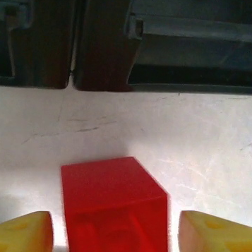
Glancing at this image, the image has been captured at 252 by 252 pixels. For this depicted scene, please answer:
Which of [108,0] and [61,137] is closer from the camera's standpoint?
[108,0]

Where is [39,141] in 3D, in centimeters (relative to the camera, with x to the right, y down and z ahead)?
(-3.6, 0.6, 11.3)

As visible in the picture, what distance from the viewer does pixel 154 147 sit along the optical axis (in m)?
0.127

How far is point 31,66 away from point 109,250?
5.5cm

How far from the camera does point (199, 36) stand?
0.073 metres

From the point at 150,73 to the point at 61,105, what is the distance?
0.148 feet

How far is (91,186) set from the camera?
91 millimetres

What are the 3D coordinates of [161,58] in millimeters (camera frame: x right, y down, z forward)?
(10, -19, 78)

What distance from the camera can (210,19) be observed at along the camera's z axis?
118mm

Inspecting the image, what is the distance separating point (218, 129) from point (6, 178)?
0.098 metres

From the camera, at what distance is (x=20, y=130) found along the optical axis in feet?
0.362

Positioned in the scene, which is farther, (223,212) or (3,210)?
(223,212)

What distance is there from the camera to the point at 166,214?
0.268 feet

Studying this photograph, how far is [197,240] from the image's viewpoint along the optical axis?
0.076 m

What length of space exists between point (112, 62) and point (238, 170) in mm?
100

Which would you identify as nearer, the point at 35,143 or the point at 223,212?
the point at 35,143

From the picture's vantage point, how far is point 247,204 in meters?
0.146
